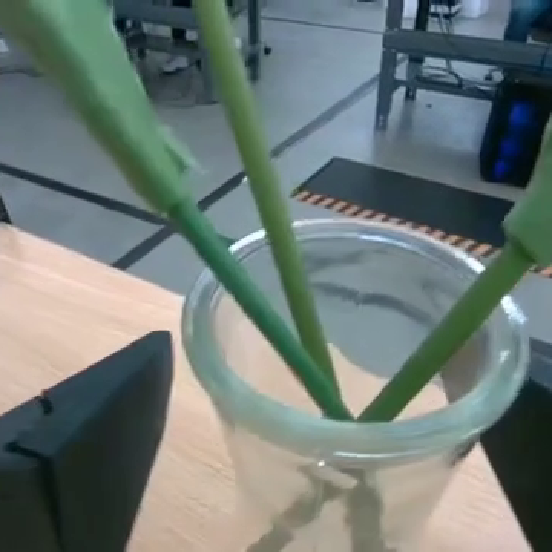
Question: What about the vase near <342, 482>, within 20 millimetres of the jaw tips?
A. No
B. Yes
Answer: A

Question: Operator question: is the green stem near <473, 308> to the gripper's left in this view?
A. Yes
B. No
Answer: B

